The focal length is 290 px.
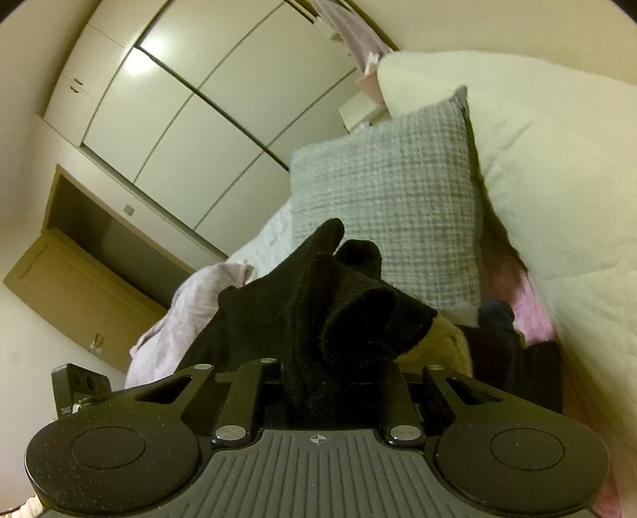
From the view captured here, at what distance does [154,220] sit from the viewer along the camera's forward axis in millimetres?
2038

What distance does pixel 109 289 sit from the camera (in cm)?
237.3

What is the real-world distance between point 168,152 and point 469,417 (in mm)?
2167

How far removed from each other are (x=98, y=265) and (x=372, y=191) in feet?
9.97

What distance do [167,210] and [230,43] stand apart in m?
1.31

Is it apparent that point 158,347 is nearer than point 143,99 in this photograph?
Yes

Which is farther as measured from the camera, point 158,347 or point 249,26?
point 249,26

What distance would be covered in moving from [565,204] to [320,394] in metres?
0.27

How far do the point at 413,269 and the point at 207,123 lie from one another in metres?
1.78

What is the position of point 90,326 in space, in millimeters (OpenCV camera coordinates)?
(-2033, 467, 2030)

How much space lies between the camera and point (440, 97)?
402 mm

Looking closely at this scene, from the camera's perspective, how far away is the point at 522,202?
27.5cm

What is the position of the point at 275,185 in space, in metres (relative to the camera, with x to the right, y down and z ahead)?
(-0.302, -0.606, 1.941)

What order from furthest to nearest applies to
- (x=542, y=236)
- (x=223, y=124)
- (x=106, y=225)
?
1. (x=106, y=225)
2. (x=223, y=124)
3. (x=542, y=236)

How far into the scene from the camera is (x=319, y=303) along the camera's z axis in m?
0.10

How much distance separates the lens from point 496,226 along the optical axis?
40.2cm

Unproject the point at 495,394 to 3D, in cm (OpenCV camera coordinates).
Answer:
(4.9, 3.3, 6.7)

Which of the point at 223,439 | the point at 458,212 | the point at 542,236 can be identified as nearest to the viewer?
the point at 223,439

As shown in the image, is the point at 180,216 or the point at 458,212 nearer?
the point at 458,212

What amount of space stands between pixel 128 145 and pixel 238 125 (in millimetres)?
848

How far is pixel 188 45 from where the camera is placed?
1.28 meters

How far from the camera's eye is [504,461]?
0.04 meters

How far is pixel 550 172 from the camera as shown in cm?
20.4
